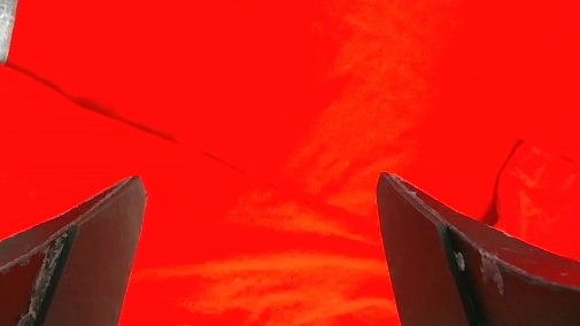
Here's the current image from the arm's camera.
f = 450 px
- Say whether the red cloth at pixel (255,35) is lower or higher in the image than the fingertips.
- higher
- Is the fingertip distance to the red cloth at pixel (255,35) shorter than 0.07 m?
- no
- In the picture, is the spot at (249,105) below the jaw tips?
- no
